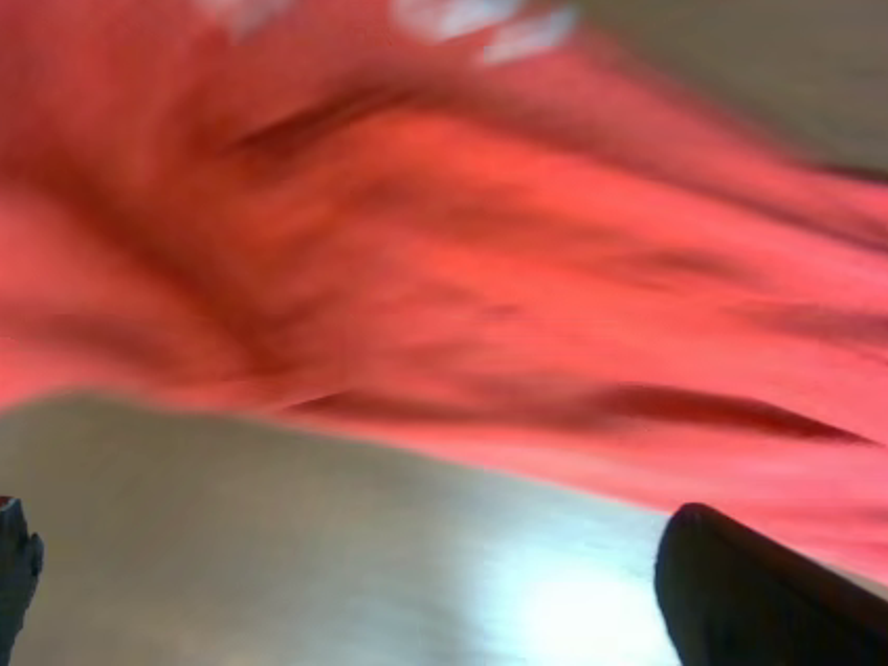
[request] Please find the distance between the lettered red cloth located at 208,160 and the gripper's fingertips. Answer in centimeters. Tell me briefly.
[reply] 21.3 cm, roughly.
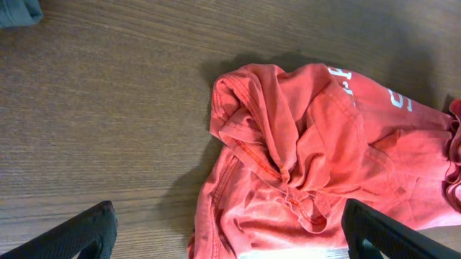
[request] Please find the distance between the lettered red cloth located at 332,140 and the gripper's fingertips. Answer in centimeters. Tell me briefly.
[reply] 18.5 cm, roughly.
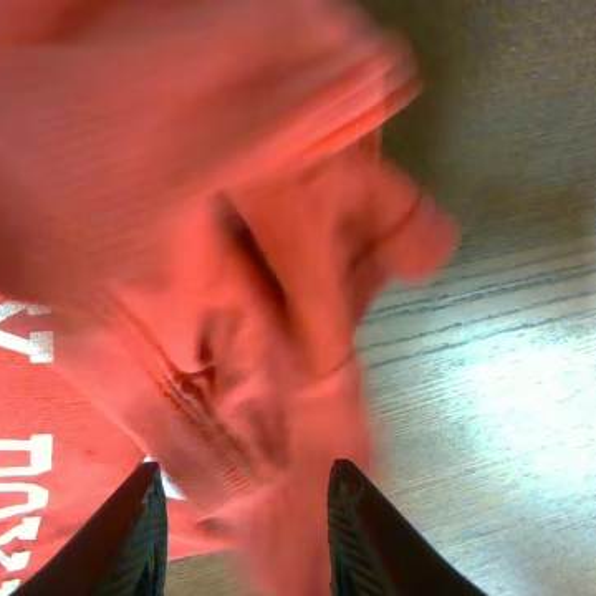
[request] Please find the distance between the lettered red cloth located at 181,204 and the gripper's fingertips. Answer in centimeters. Tell me briefly.
[reply] 8.2 cm, roughly.
